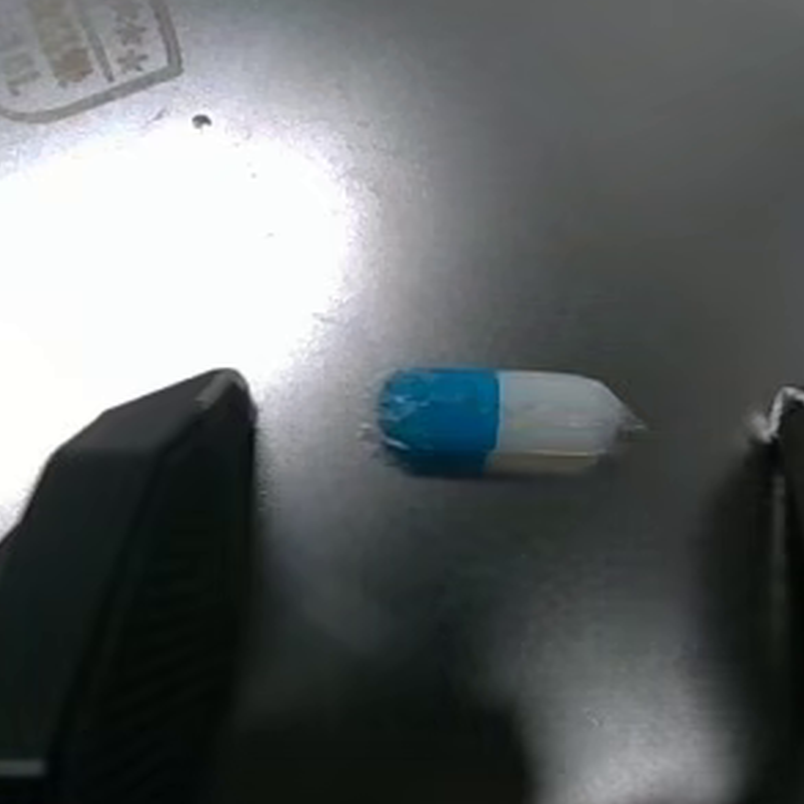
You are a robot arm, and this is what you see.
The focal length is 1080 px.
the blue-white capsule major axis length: 2.5 centimeters
